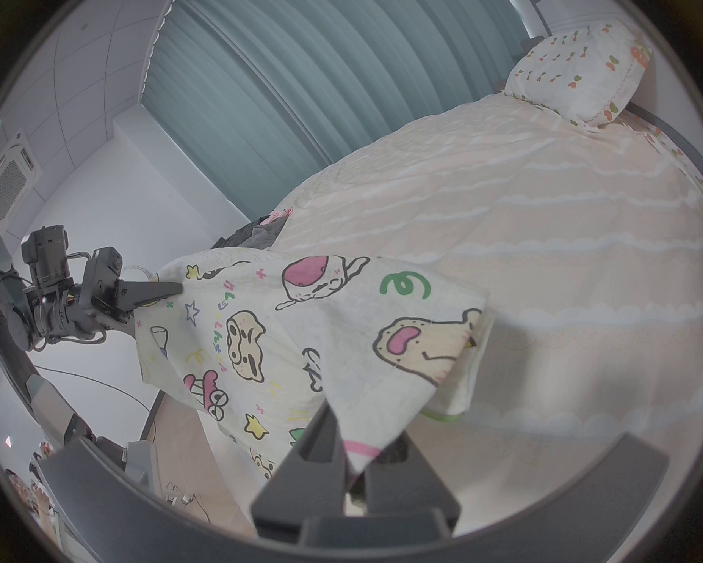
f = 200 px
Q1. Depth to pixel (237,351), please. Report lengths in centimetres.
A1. 11.2 centimetres, roughly.

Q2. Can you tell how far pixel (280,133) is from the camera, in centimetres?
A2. The depth is 140.9 centimetres.

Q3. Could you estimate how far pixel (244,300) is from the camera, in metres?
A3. Somewhere near 0.117 metres.

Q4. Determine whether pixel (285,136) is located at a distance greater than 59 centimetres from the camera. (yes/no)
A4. yes

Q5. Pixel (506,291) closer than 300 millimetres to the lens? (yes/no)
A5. yes

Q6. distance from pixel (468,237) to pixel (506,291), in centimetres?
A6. It comes to 8.3 centimetres.

